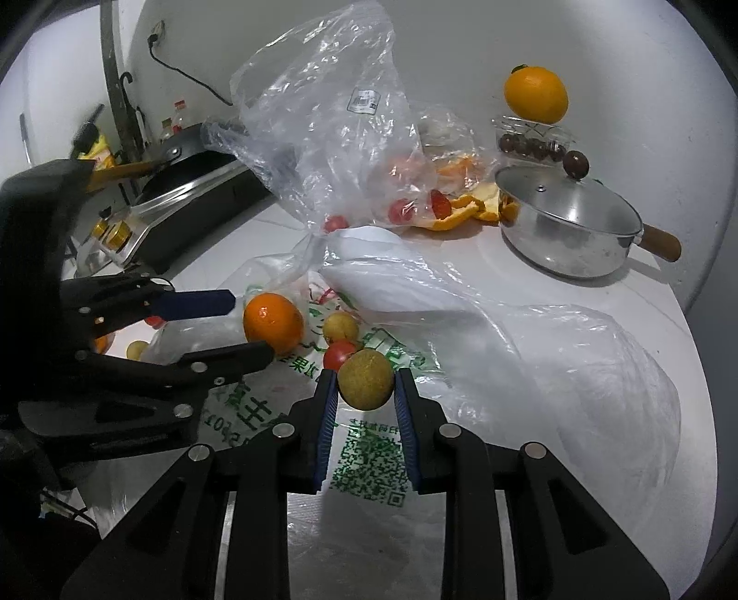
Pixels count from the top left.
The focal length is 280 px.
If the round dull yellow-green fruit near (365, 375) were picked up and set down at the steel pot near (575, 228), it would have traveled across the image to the right.
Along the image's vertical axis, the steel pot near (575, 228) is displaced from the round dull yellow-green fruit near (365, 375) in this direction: up.
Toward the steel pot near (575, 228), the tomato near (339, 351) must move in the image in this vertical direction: up.
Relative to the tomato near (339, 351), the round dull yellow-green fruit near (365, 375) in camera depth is closer.
